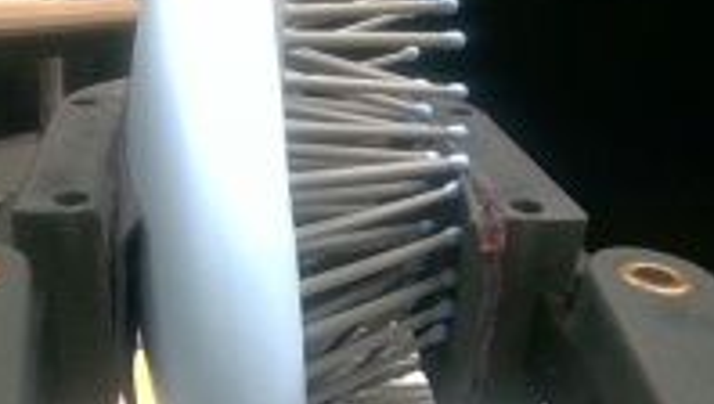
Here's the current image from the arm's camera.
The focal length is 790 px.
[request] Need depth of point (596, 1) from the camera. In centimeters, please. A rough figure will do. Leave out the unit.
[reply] 127
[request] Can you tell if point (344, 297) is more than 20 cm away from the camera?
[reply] No.
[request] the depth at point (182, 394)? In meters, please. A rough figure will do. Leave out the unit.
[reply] 0.08
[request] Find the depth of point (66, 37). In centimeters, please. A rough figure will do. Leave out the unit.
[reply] 110
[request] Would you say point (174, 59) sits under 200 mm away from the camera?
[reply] Yes.
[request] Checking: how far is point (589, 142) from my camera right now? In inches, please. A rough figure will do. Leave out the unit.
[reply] 52
